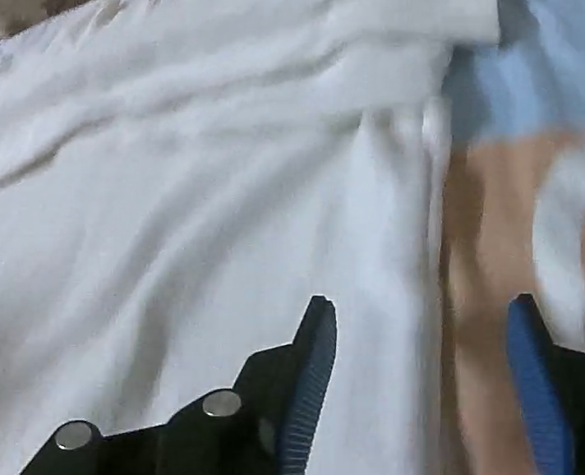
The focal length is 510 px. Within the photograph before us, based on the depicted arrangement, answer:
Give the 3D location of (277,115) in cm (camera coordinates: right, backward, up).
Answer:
(-0.8, -22.8, 5.5)

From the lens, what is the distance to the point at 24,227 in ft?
0.807

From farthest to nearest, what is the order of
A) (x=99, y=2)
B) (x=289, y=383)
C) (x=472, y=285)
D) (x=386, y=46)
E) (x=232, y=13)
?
(x=99, y=2) → (x=232, y=13) → (x=386, y=46) → (x=472, y=285) → (x=289, y=383)

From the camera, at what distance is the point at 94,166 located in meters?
0.254

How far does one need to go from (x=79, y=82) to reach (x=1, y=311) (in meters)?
0.171

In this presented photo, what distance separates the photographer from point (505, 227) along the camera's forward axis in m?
0.169

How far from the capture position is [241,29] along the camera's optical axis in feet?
0.946

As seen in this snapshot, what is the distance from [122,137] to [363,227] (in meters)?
0.150

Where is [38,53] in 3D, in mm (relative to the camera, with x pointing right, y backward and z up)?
(-226, -375, 144)

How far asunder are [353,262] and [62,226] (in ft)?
0.493

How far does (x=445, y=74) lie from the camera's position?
21.2 cm

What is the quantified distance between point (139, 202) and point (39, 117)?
14.4 cm

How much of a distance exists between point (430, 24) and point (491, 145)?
0.077 meters

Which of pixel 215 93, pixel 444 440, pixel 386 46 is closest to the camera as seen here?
pixel 444 440

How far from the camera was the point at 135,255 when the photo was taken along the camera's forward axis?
20.7 cm

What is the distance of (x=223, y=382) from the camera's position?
16.2 centimetres

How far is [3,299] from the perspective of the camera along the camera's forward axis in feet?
0.718

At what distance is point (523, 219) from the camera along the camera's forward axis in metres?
0.168

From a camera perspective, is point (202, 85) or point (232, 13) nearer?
point (202, 85)

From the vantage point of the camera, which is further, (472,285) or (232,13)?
(232,13)

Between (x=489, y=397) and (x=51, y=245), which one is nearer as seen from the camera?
(x=489, y=397)

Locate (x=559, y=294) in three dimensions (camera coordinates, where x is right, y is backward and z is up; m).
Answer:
(0.085, -0.147, -0.020)

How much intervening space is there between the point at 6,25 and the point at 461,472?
2.506ft
